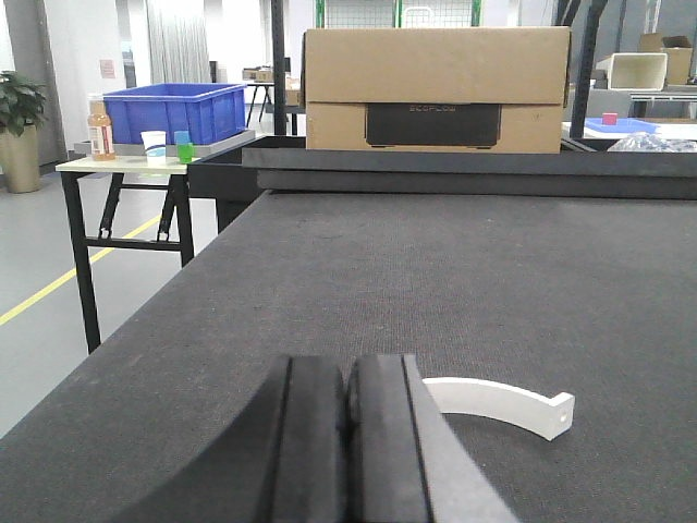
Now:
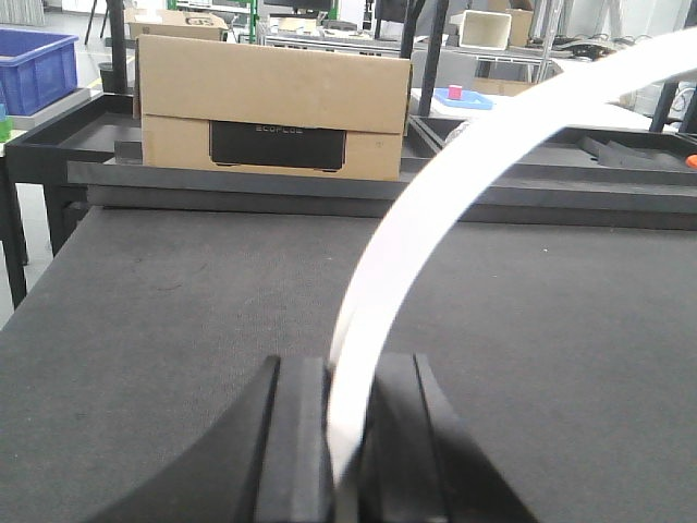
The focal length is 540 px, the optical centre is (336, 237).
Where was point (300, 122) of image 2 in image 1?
[453, 98]
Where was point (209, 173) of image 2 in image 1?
[365, 154]
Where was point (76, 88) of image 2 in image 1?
[244, 130]
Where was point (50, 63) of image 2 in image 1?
[225, 105]
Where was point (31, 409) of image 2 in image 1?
[214, 303]
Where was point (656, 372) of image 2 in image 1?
out of view
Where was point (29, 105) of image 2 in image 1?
[207, 138]
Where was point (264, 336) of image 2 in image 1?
[426, 267]
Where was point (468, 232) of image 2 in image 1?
[648, 206]
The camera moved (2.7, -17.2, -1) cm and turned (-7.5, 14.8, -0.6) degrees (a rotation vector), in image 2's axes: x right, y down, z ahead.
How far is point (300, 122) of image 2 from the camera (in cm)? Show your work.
Same point in image 1: (453, 98)
Lens distortion: small
Corrected for the turn = (453, 98) rotated by (7.5, -14.8, 0.6) degrees = (315, 24)
Parallax in y = 24 - 122 = -98 px
Pixels from centre = 24 - 237 = -213 px
Depth = (focal length * move down - pixels from centre * move ahead) / parallax = (540 * (-17.2) - (-213) * (-1)) / (-98) = (-9288 - 213) / (-98) = -9501 / (-98) = 96.9 cm
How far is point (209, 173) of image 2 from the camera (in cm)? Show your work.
Same point in image 1: (365, 154)
Lens distortion: small
Corrected for the turn = (365, 154) rotated by (7.5, -14.8, 0.6) degrees = (224, 76)
Parallax in y = 76 - 173 = -97 px
Pixels from centre = 76 - 237 = -161 px
Depth = (focal length * move down - pixels from centre * move ahead) / parallax = (540 * (-17.2) - (-161) * (-1)) / (-97) = (-9288 - 161) / (-97) = -9449 / (-97) = 97.4 cm
